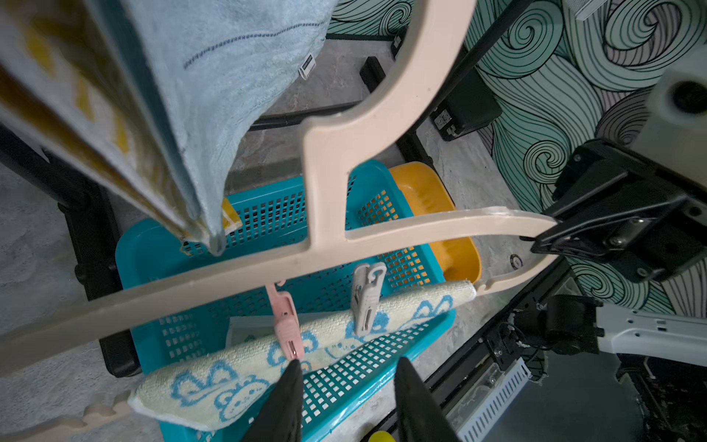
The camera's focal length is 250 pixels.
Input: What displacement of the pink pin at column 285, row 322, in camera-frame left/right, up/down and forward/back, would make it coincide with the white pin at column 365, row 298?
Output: right: 5.3 cm, up: 1.1 cm, forward: 1.0 cm
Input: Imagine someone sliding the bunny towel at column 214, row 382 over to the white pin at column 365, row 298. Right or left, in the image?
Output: right
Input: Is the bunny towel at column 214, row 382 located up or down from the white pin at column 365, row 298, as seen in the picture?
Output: down
